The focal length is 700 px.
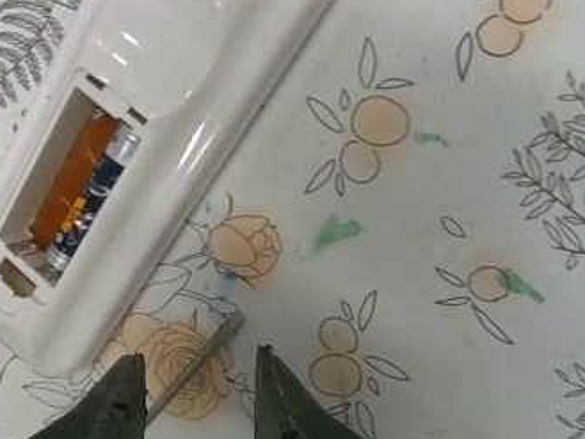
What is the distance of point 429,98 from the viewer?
158 millimetres

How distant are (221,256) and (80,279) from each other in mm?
36

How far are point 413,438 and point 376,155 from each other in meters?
0.07

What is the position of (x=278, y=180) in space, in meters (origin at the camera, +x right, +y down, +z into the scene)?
(-0.004, -0.009, 0.170)

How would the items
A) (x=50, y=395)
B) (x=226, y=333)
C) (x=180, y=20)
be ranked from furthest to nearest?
(x=50, y=395) > (x=226, y=333) > (x=180, y=20)

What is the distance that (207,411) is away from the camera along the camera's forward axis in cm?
18.2

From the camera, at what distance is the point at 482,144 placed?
15.5 cm

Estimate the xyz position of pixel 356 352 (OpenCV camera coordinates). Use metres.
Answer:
(0.015, 0.032, 0.168)

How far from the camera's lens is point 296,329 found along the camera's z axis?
0.17 meters

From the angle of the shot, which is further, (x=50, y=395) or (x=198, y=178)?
(x=50, y=395)

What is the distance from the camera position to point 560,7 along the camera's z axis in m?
0.15

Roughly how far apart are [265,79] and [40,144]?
5.7cm

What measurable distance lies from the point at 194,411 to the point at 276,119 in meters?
0.08

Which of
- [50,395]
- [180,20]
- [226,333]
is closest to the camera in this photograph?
[180,20]

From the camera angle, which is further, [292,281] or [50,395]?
[50,395]

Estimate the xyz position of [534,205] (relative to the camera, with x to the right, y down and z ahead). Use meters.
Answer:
(0.050, -0.003, 0.153)

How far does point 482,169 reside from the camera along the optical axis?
15.6 centimetres

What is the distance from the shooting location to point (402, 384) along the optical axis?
16.5cm

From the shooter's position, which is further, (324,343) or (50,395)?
(50,395)

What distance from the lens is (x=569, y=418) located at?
155 millimetres

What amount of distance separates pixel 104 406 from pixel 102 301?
0.07 metres

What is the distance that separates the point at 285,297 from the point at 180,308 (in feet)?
0.10

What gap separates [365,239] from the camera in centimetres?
16.5
